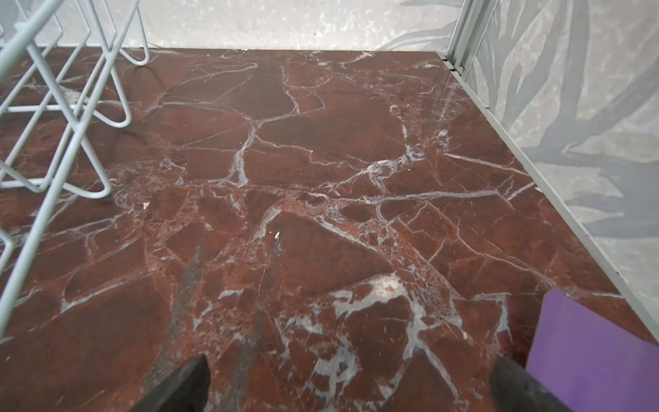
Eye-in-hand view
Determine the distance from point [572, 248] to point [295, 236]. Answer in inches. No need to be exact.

9

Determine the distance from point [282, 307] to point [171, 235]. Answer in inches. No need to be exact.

4

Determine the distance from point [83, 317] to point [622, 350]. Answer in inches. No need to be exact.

12

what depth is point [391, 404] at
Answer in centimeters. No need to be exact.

15

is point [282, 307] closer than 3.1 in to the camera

No.

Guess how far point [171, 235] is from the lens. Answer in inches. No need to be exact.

8

